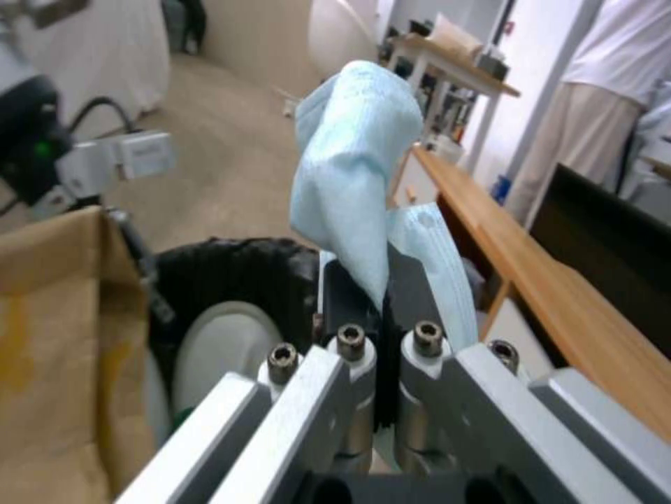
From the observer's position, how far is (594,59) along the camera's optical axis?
1402mm

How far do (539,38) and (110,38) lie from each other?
323.2 centimetres

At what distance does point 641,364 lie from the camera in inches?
23.66

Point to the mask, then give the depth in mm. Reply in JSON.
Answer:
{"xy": [356, 167], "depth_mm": 104}

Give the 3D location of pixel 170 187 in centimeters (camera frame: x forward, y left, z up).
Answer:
(127.3, 61.4, 18.3)

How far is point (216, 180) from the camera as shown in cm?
147.6

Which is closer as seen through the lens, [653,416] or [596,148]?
[653,416]

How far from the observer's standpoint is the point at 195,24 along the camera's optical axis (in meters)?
3.171

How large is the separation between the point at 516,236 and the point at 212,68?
2.995 meters

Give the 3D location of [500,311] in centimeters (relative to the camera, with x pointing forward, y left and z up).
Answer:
(74.9, -36.4, -9.6)

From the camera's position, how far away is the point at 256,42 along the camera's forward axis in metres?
3.376

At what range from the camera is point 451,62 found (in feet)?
6.571

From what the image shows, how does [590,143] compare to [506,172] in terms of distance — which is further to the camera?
[506,172]

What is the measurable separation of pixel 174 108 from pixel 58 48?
2.749 ft

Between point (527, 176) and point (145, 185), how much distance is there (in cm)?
173.4

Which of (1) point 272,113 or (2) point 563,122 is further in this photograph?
(1) point 272,113

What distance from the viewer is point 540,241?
111.7cm

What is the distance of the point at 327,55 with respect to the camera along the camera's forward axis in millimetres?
2708
